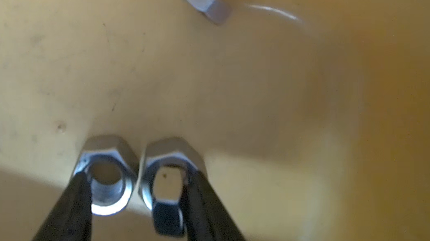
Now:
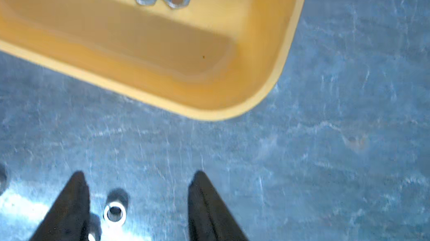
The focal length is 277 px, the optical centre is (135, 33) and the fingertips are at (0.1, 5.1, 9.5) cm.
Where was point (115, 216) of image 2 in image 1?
out of view
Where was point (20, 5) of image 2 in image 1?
out of view
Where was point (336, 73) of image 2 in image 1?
out of view
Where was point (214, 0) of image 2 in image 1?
[256, 176]
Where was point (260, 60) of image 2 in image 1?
out of view
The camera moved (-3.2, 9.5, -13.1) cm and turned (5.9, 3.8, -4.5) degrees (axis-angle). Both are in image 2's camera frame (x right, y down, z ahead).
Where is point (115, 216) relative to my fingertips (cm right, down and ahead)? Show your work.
Match in image 1: out of view, so can't triangulate
Estimated depth ≈ 23.4 cm
Right of the camera ≈ -1.7 cm
Down from the camera ≈ 14.5 cm
Offset = (right, down, depth) − fingertips = (-1.7, 14.5, 23.4) − (0.1, 5.1, 9.5) = (-1.8, 9.4, 13.9) cm
If I closed now, would that point be between the fingertips? no
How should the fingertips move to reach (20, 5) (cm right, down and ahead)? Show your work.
Match in image 1: out of view, so can't triangulate
Estimated depth ≈ 23.9 cm
Right of the camera ≈ -9.9 cm
Down from the camera ≈ -2.2 cm
Offset = (right, down, depth) − fingertips = (-9.9, -2.2, 23.9) − (0.1, 5.1, 9.5) = (-10.0, -7.3, 14.4) cm
If I closed now, would that point be between the fingertips? no
